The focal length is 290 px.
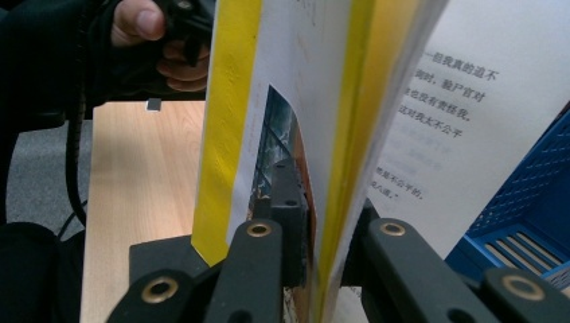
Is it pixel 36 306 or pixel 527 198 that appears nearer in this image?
pixel 36 306

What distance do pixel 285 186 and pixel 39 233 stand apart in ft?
1.16

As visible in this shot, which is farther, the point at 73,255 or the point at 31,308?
the point at 73,255

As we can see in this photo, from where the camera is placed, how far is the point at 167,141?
413 millimetres

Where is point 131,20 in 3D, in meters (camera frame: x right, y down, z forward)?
(-0.108, -0.099, 0.204)

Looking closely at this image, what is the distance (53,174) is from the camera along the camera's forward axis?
1.22 meters

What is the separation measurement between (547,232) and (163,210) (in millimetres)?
475

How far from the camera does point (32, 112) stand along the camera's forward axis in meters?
0.32

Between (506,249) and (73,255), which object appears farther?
(506,249)

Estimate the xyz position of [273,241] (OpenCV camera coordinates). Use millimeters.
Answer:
(-2, 18, 65)

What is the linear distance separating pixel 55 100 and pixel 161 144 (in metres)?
0.13

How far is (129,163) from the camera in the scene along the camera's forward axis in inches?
14.16

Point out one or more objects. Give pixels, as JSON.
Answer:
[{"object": "yellow book", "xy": [229, 101]}]

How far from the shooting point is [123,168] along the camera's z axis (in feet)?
1.15

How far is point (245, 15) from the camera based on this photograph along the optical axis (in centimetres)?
12.9

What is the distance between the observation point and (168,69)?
24.2 centimetres

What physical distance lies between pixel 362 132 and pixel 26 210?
54.12 inches

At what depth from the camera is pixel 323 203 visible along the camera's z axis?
76 millimetres
